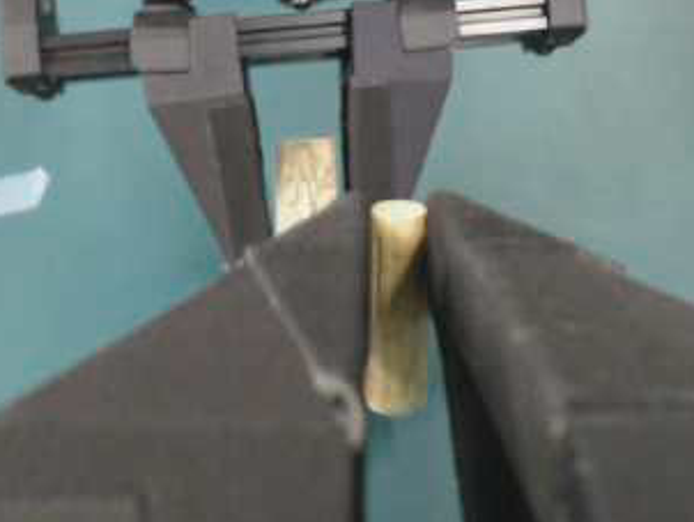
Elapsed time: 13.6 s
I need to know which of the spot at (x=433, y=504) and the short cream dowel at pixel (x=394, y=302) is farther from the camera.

Between the spot at (x=433, y=504) and the short cream dowel at pixel (x=394, y=302), the object deeper in the scene is the spot at (x=433, y=504).

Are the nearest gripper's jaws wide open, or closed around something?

Closed around something

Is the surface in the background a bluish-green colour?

Yes, the background surface is bluish-green.

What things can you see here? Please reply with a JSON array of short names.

["dark gripper jaws in the foreground", "wooden cylinder", "second dark gripper", "flat tan piece", "pale blue-white scrap", "teal surface"]

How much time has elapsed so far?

The elapsed time is 13.6 s.

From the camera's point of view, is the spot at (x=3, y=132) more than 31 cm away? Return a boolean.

true

